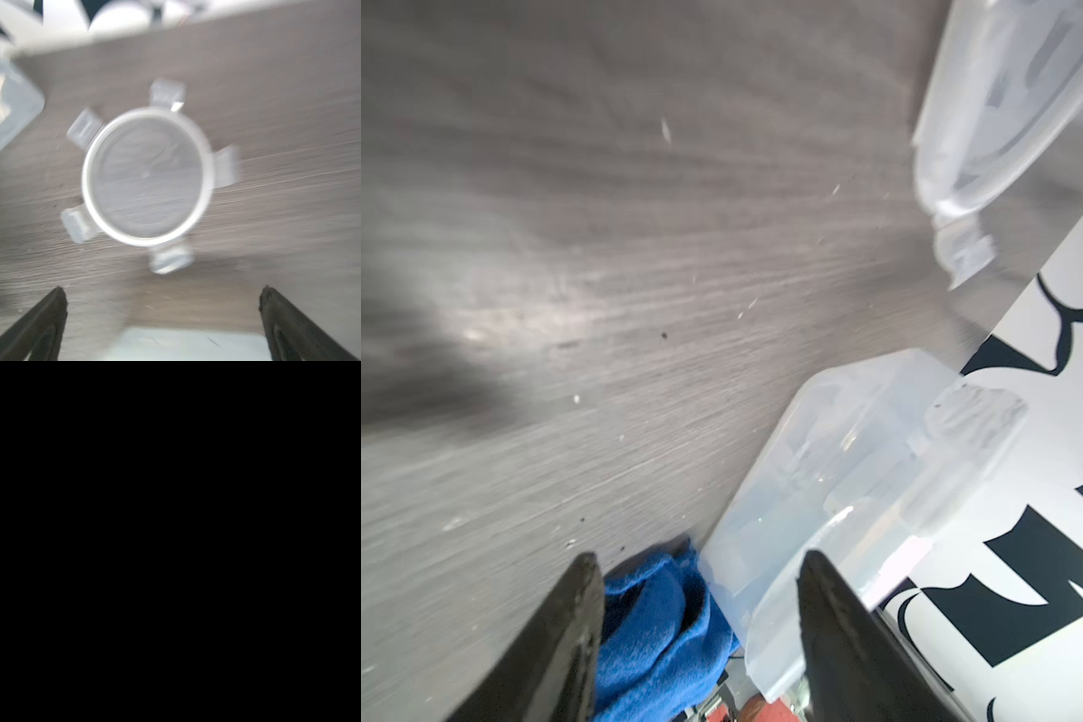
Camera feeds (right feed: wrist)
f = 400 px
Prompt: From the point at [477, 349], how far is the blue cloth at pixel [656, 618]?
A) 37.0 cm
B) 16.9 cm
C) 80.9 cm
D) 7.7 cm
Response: B)

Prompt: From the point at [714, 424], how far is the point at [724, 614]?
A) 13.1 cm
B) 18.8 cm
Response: A)

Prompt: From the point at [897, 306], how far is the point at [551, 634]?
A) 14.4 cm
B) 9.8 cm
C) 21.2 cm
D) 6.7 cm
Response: C)

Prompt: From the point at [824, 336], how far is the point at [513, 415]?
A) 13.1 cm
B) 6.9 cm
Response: A)

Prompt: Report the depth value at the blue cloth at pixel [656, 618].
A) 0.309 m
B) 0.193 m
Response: B)

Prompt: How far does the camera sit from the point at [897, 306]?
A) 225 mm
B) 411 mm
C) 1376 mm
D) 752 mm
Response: A)

